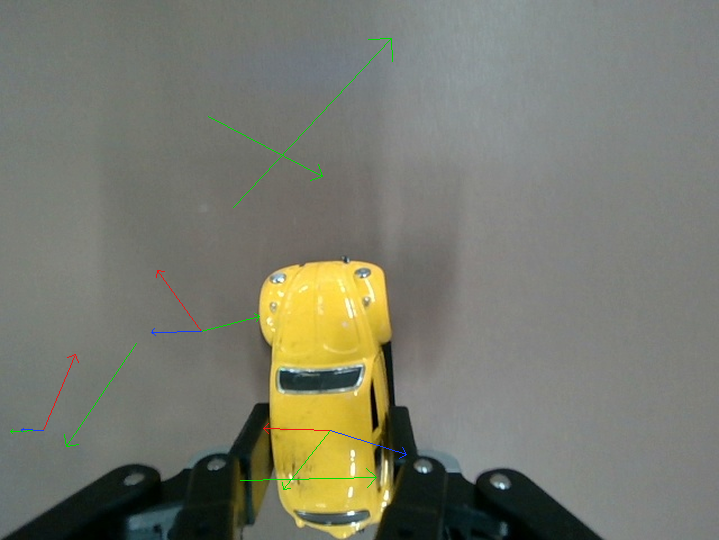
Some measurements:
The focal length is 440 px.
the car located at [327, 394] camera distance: 134 millimetres
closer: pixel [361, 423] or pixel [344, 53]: pixel [361, 423]
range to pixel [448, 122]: 168 millimetres
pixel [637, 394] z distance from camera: 173 millimetres
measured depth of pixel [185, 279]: 175 millimetres
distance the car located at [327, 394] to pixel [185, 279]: 81 millimetres
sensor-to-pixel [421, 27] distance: 165 millimetres
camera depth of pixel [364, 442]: 134 millimetres
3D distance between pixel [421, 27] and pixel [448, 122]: 37 millimetres
